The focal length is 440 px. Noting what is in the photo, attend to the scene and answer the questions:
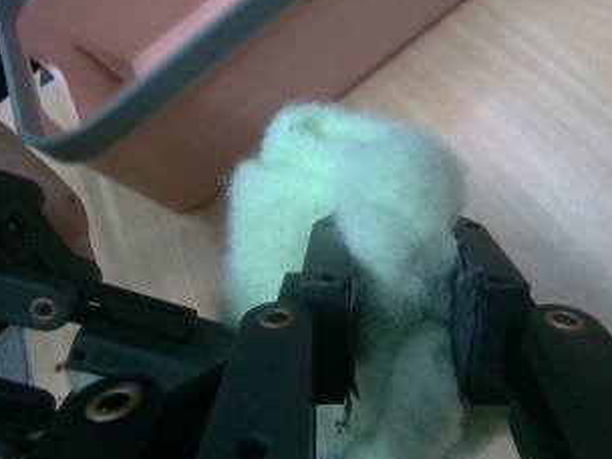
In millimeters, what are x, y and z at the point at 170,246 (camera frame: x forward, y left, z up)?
(272, 80, -10)

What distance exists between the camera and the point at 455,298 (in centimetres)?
8.2

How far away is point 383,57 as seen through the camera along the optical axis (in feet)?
0.825

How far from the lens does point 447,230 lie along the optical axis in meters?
0.083

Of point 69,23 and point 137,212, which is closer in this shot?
point 137,212

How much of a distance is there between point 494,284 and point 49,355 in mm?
286

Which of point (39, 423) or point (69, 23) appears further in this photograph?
point (69, 23)

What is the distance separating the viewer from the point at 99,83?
34.1 cm

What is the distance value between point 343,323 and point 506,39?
22.0cm

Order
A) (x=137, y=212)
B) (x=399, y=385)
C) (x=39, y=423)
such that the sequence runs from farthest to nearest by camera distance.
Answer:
(x=137, y=212)
(x=39, y=423)
(x=399, y=385)

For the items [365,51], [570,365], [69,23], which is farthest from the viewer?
[69,23]

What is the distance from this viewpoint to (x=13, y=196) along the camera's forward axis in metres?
0.098

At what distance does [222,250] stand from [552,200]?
173mm

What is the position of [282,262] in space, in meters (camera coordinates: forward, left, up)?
(0.093, 0.005, -0.007)

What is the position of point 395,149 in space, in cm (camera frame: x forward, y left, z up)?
(8.1, -1.7, 1.5)

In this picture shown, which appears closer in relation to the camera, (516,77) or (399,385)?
(399,385)

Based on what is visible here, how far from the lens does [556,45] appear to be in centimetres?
21.3

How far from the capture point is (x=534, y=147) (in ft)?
0.646

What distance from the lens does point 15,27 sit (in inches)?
11.68

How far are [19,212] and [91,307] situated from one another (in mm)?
25

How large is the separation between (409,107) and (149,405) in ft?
0.708

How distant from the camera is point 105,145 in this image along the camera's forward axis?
0.208m
